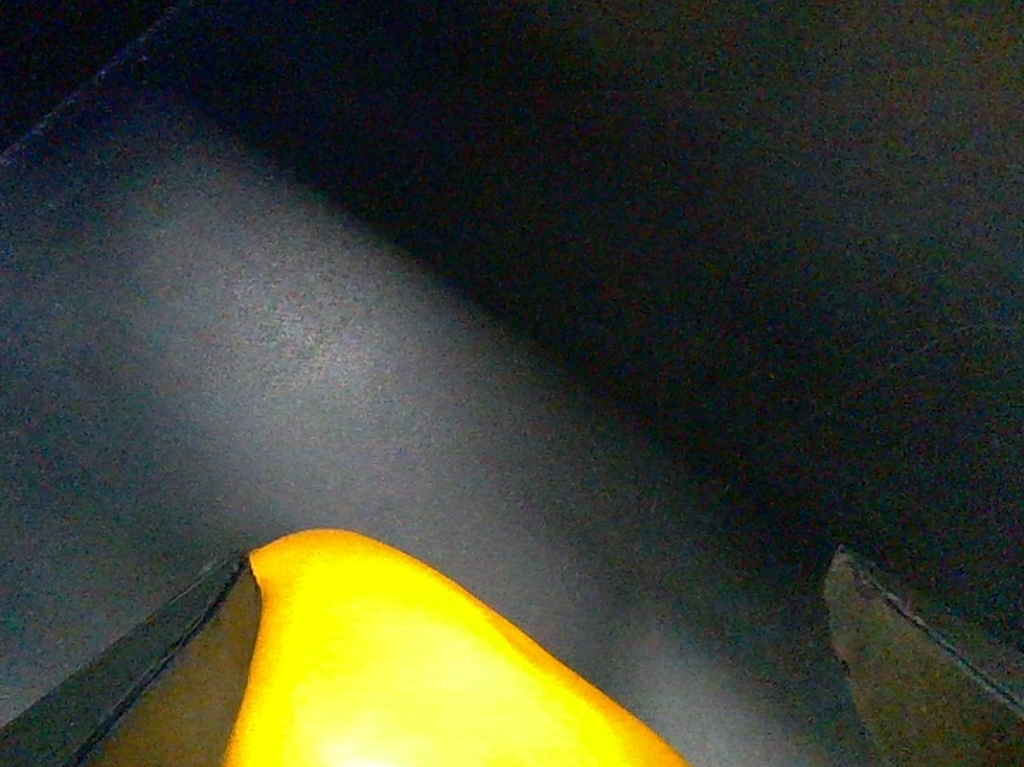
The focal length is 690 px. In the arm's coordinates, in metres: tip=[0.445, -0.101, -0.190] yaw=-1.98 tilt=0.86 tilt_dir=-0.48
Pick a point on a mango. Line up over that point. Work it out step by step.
Mango: pixel (422, 705)
Spot straight below the gripper: (495, 596)
Error right in the image ~ -0.014 m
Error up in the image ~ -0.017 m
Image right, in the arm's axes = (cos(yaw), sin(yaw)) = (cos(-1.98), sin(-1.98)) = (-0.398, -0.917)
Image up, in the arm's axes = (-sin(yaw), cos(yaw)) = (0.917, -0.398)
Move = error right * image right + error up * image up = -0.014 * (-0.398, -0.917) + (-0.017) * (0.917, -0.398) = (-0.010, 0.020) m
Target = tip + move = (0.445, -0.101) + (-0.010, 0.020) = (0.435, -0.081) m
Distance to move = sqrt((-0.010)**2 + 0.020**2) = 0.022 m
Lined up to begin with (within 0.02 m)? 0.022 >= 0.02, so no
